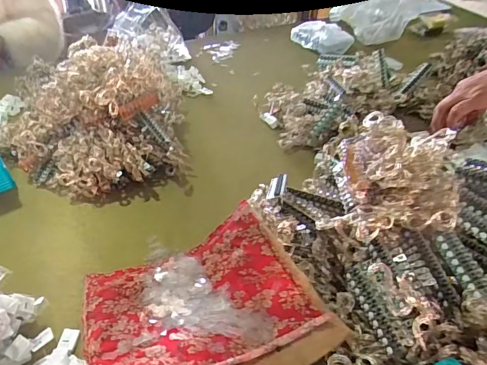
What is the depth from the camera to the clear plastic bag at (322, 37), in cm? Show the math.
Opposite edges: (290, 31), (354, 43)
Real size across the line of sight ≈ 17.1 cm
Apparent size = √((354 − 290)² + (43 − 31)²) = 65 px
Focal length ≈ 410 px
Distance = focal length × real size ÷ apparent size = 410 × 17.1 ÷ 65 = 107.9 cm
